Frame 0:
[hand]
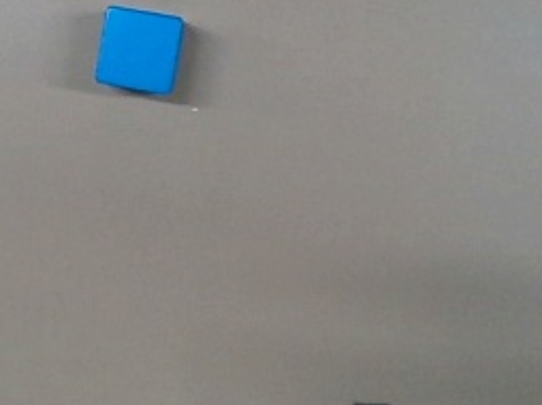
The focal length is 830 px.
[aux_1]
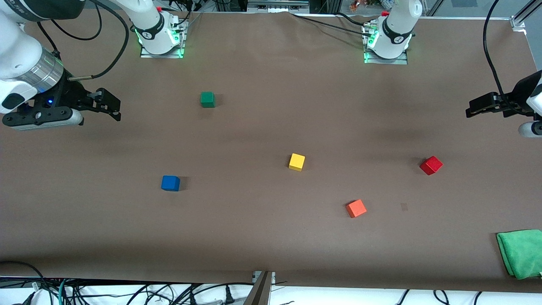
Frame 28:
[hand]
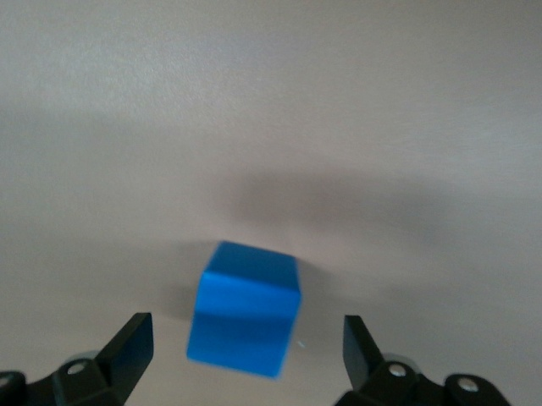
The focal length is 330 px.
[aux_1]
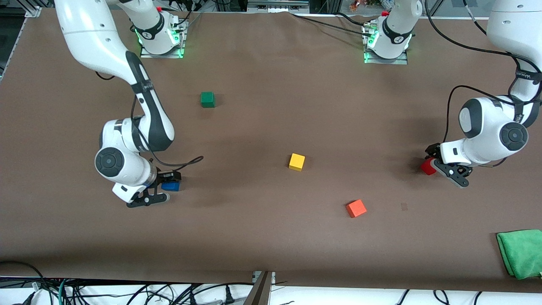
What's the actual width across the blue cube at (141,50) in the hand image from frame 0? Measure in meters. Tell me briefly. About 0.054 m, judging by the image.
